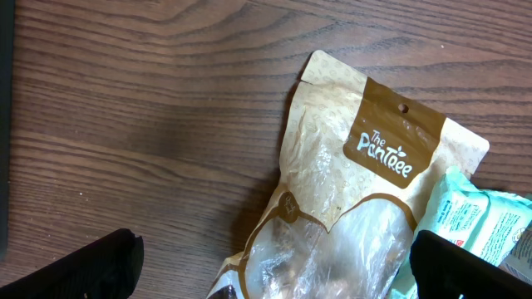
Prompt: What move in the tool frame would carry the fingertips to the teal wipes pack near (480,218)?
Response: 14.6 cm to the right / 5.0 cm down / 7.3 cm forward

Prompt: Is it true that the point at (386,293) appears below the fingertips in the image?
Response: yes

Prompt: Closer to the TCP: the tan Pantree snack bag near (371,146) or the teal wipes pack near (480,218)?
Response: tan Pantree snack bag

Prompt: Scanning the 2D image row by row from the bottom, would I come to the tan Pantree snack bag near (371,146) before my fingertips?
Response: no

